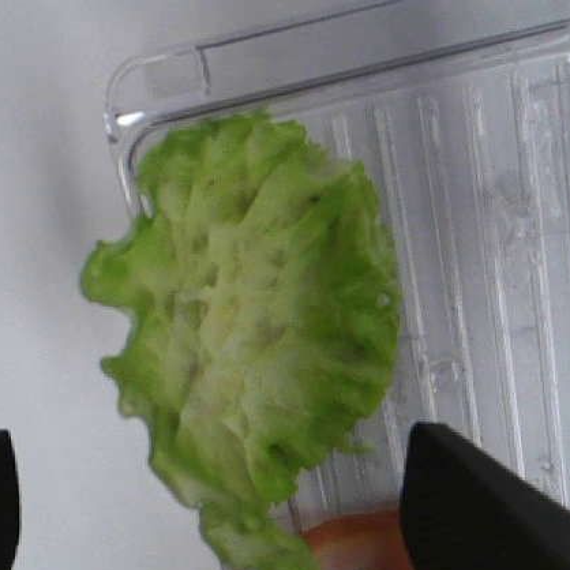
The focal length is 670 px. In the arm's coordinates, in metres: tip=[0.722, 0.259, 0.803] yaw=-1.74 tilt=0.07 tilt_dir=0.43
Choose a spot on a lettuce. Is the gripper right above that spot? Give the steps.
Lettuce: at (255, 285)
Spot straight below the gripper: (208, 474)
Offset right in the picture ~ 0.010 m
Offset up in the picture ~ 0.021 m
Picture right, in the arm's axes = (cos(yaw), sin(yaw)) = (cos(-1.74), sin(-1.74)) = (-0.168, -0.986)
Picture up, in the arm's axes = (-sin(yaw), cos(yaw)) = (0.986, -0.168)
Move = offset right * picture right + offset up * picture up = 0.010 * (-0.168, -0.986) + 0.021 * (0.986, -0.168) = (0.019, -0.013) m
Target = tip + move = (0.722, 0.259) + (0.019, -0.013) = (0.741, 0.246) m
Distance to move = sqrt(0.019**2 + (-0.013)**2) = 0.023 m
Lined up (within 0.02 m)? 0.023 >= 0.02, so no
